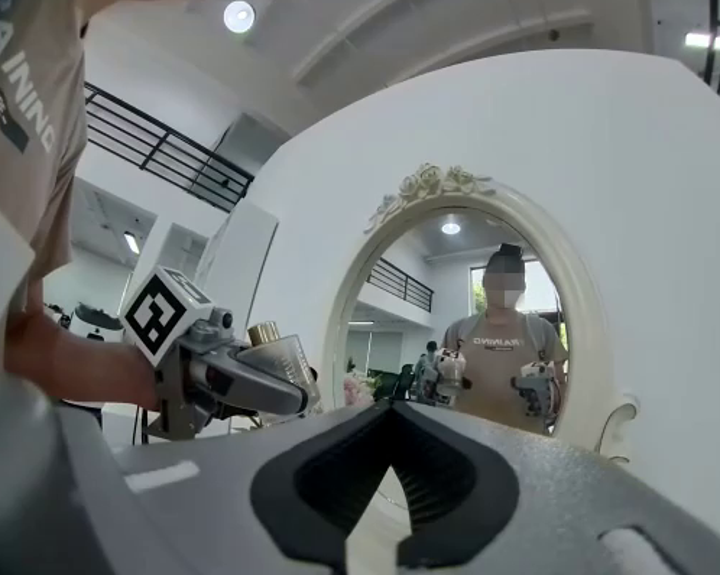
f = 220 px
Quick one: the container at (x=276, y=357) or the spot at pixel (x=310, y=344), which is farther out from the camera?

The spot at pixel (x=310, y=344)

what is distance of the spot at pixel (x=242, y=210) to the camera
Measure in cm.

Roughly 110.8 cm

Tell me the distance from the camera to the spot at pixel (x=255, y=380). Measure in cm.

Roughly 16.5 cm

Is the spot at pixel (x=428, y=259) more distant from the camera than 20 cm?

Yes

How far away from the viewer does the spot at pixel (x=321, y=298) sit? Measure in cm.

Roughly 60.1 cm

Which lies at the greater depth: the spot at pixel (x=516, y=292) or the spot at pixel (x=341, y=321)?

The spot at pixel (x=341, y=321)

Kindly provide the distance between the container at (x=276, y=357) and the spot at pixel (x=428, y=259). Measure in cm.

Roughly 32.8 cm

